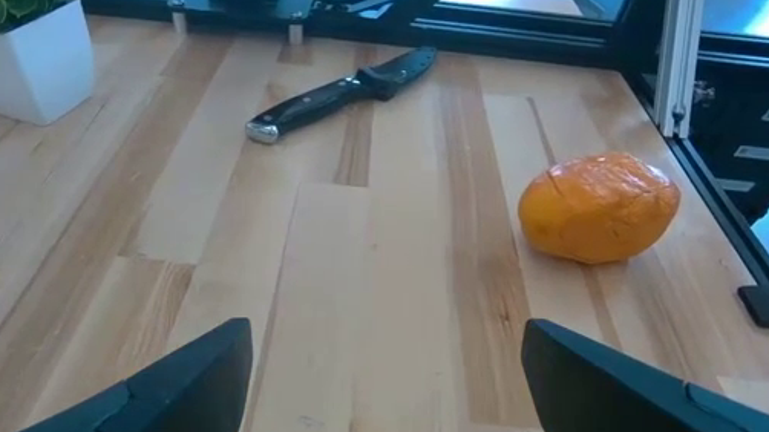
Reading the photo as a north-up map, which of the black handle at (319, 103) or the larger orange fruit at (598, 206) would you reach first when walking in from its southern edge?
the larger orange fruit
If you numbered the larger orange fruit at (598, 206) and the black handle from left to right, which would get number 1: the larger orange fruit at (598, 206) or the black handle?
the black handle
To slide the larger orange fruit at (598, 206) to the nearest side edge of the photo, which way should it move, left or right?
right
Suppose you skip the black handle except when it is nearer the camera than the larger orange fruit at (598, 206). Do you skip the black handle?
yes
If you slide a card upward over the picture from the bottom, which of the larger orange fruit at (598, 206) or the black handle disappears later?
the black handle
